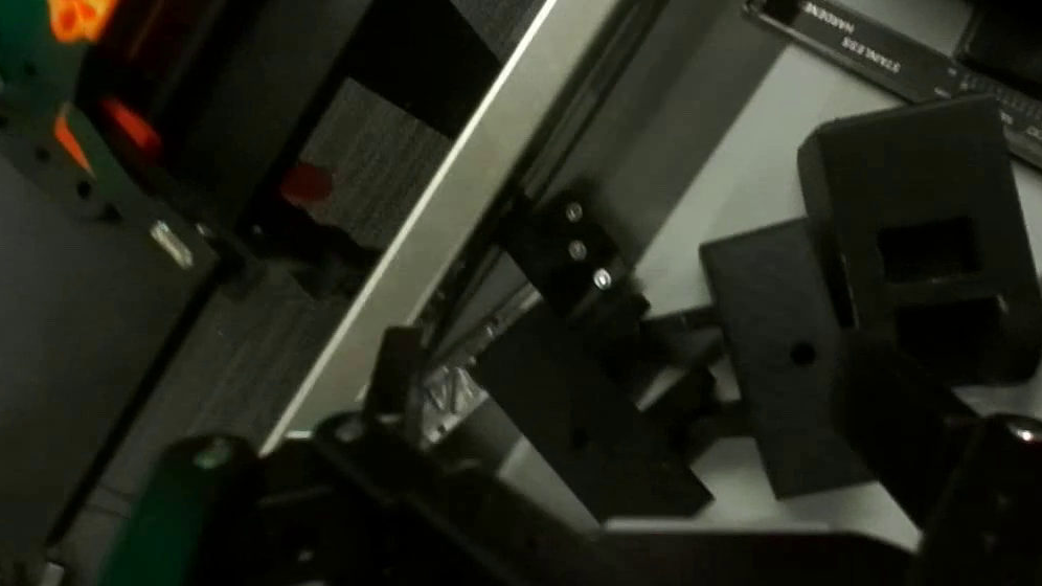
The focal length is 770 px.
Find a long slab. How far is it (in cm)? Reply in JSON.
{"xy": [592, 415], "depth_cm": 22.6}
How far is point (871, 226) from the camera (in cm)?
20.7
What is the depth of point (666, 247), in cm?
26.4
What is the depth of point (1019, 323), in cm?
19.9
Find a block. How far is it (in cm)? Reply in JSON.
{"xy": [779, 390], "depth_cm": 21.9}
